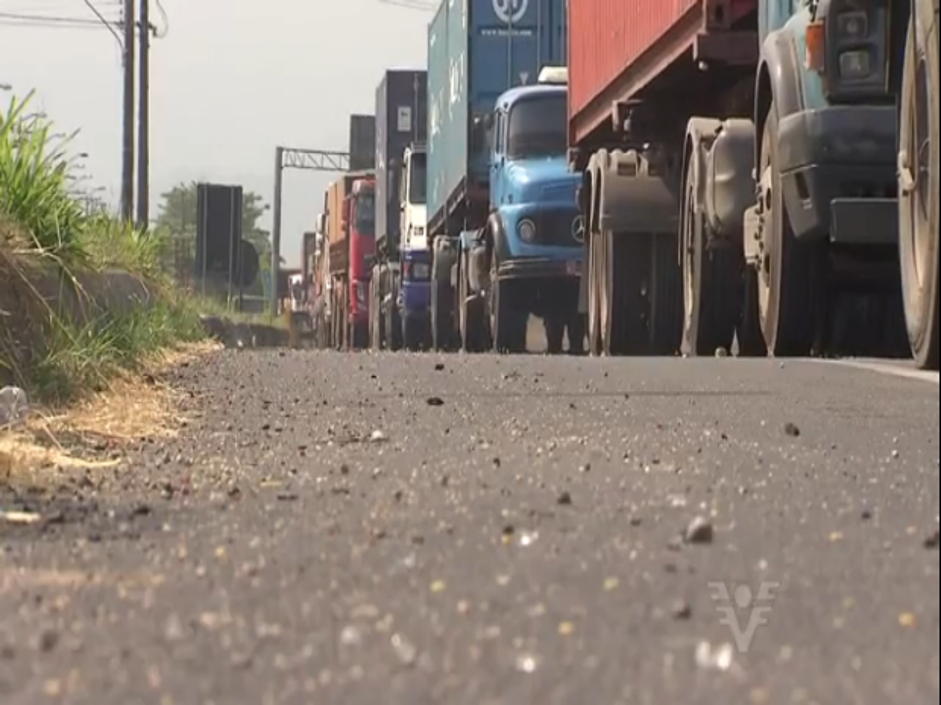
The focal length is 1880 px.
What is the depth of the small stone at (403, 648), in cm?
269.7
